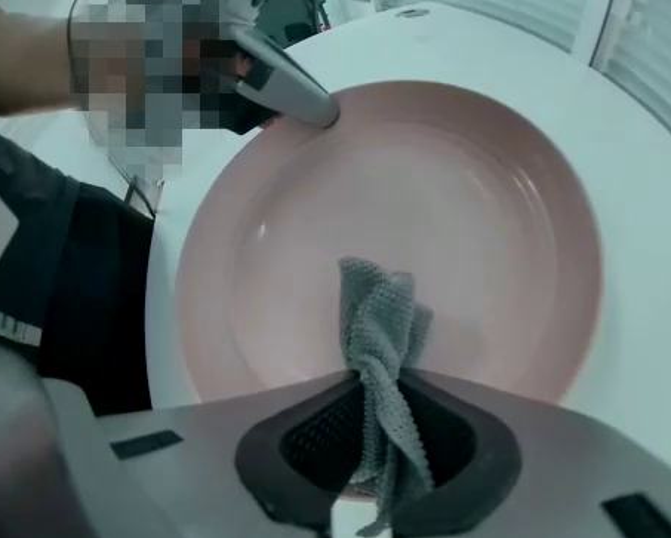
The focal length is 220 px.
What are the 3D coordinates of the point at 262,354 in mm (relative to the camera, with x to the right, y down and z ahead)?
(-54, 62, 160)

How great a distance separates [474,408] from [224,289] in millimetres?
186

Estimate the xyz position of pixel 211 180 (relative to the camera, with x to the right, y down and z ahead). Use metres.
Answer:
(-0.150, -0.100, 0.247)

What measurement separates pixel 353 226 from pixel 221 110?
15.4cm

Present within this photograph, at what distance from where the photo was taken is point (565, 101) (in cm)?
10.3

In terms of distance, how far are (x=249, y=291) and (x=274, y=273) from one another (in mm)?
27

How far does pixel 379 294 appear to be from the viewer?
100 mm

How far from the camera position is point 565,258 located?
0.087m

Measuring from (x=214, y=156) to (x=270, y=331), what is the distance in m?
0.244

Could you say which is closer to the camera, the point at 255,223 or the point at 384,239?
the point at 384,239

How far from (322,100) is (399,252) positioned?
0.126 m

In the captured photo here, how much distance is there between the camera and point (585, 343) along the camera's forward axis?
0.070 meters

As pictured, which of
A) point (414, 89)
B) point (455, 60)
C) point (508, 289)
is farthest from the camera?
point (455, 60)

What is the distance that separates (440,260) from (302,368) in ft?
0.366

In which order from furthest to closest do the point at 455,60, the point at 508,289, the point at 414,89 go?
the point at 455,60
the point at 414,89
the point at 508,289

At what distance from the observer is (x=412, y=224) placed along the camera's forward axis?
0.133 m

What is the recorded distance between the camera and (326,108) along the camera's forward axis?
0.484 feet

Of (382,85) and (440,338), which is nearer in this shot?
(440,338)

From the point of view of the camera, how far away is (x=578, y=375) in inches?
2.69

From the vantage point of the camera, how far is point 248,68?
11.6 cm

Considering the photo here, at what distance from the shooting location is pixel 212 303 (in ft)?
0.588

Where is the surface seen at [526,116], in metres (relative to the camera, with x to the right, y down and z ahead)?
(0.151, -0.127, 0.118)
